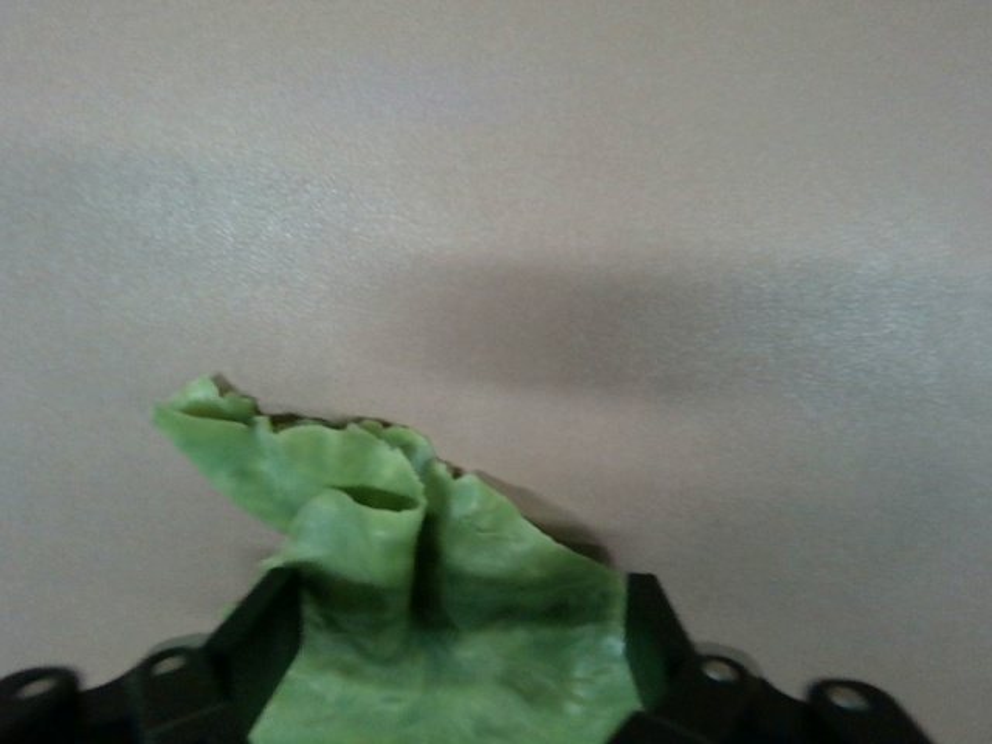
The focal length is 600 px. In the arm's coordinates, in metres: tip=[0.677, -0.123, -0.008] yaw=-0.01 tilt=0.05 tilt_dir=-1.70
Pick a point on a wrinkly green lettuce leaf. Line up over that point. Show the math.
Wrinkly green lettuce leaf: pixel (459, 626)
Where the gripper would land: (463, 605)
Error right in the picture ≈ 0.000 m
Error up in the picture ≈ 0.002 m
Picture right, in the arm's axes = (cos(yaw), sin(yaw)) = (cos(-0.01), sin(-0.01)) = (1.000, -0.010)
Picture up, in the arm's axes = (-sin(yaw), cos(yaw)) = (0.010, 1.000)
Move = error right × picture right + error up × picture up = 0.000 × (1.000, -0.010) + 0.002 × (0.010, 1.000) = (0.000, 0.002) m
Goal = tip + move = (0.677, -0.123) + (0.000, 0.002) = (0.677, -0.121) m
Distance to move = √(0.000² + 0.002²) = 0.002 m
Lined up to begin with (within 0.02 m)? 0.002 < 0.02, so yes
